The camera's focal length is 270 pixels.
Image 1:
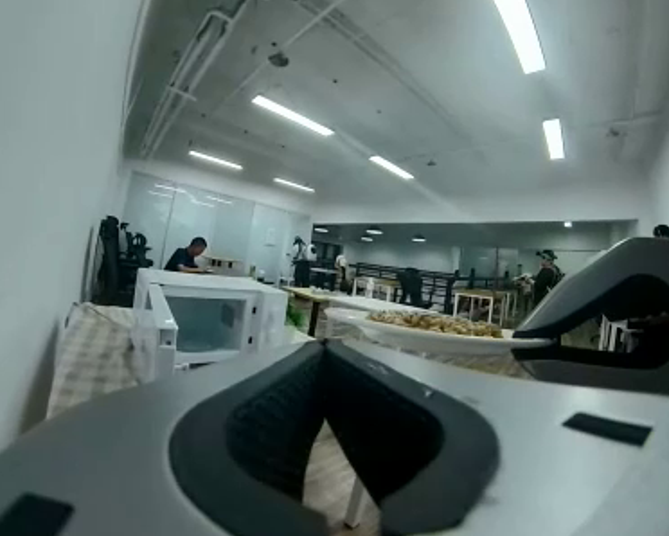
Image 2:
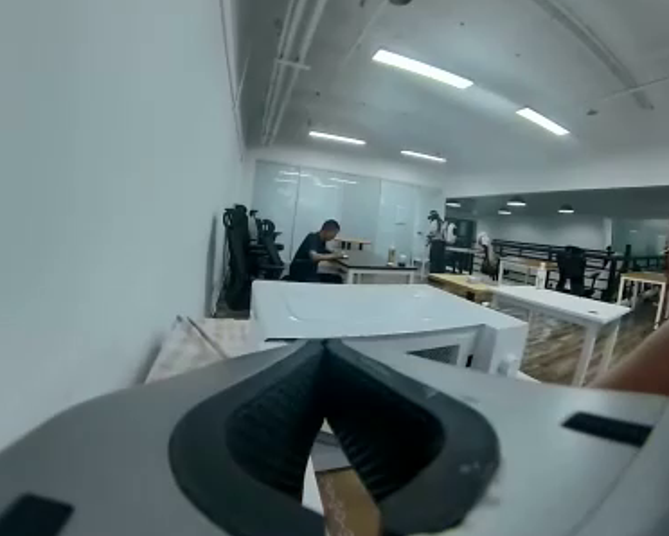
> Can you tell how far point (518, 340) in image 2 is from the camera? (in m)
0.43m
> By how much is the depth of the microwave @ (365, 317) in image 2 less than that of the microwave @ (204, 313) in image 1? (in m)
0.50m
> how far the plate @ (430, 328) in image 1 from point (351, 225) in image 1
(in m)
5.23m
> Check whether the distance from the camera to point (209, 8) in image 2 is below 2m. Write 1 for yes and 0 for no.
1
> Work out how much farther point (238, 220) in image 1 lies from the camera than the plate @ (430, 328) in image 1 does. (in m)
4.92m
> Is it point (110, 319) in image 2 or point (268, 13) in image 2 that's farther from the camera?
point (268, 13) in image 2
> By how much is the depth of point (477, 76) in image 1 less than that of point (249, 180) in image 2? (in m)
2.33m
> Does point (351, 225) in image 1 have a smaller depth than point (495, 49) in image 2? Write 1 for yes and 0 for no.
0
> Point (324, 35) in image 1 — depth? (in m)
2.21m
